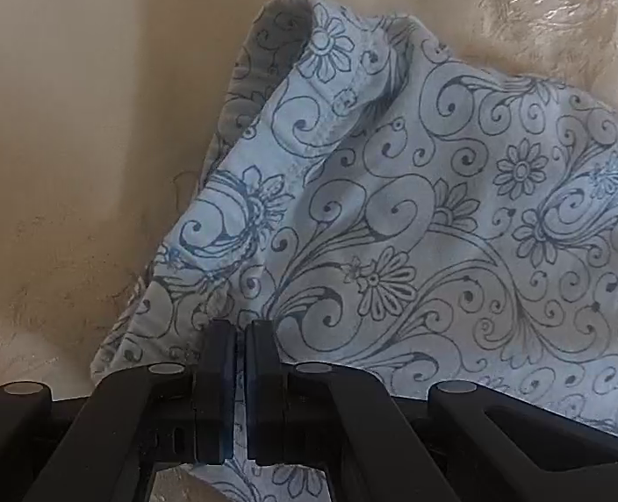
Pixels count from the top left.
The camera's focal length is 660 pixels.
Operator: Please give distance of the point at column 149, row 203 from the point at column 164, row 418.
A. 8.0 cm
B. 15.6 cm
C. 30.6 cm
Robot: A
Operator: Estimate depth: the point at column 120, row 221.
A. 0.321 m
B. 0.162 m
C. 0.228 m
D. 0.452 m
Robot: B
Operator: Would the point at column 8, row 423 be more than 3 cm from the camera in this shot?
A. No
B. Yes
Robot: B
